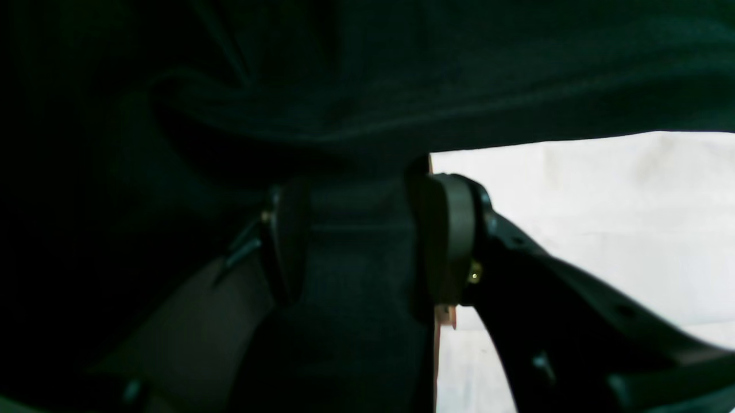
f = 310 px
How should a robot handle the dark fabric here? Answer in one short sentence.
Pinch it gently at a fold or edge and lift slowly so it doesn't snag or bunch up.
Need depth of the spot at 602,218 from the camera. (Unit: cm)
Roughly 19.9 cm
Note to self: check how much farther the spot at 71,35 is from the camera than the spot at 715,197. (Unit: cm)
Roughly 8.0 cm
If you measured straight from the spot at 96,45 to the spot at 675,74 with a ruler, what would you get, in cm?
Roughly 44.1 cm
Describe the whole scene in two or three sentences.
A close-up view shows two dark, blurry gripper fingers reaching in from the bottom. Dark green-black fabric with soft folds fills most of the view, and a bright white area with a straight left edge takes up the lower right.
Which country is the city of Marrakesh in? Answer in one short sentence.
Marrakesh is in Morocco.
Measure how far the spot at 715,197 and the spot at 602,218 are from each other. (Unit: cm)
Roughly 6.4 cm
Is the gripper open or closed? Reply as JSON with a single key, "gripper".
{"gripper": "open"}
